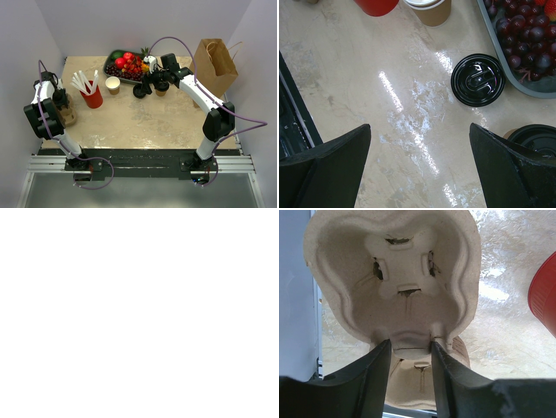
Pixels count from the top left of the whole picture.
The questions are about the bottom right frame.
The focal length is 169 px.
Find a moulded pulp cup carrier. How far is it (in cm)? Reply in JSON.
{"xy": [409, 275], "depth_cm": 14.7}
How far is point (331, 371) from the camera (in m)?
0.276
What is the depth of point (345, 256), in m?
0.114
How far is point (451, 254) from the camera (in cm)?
10.9
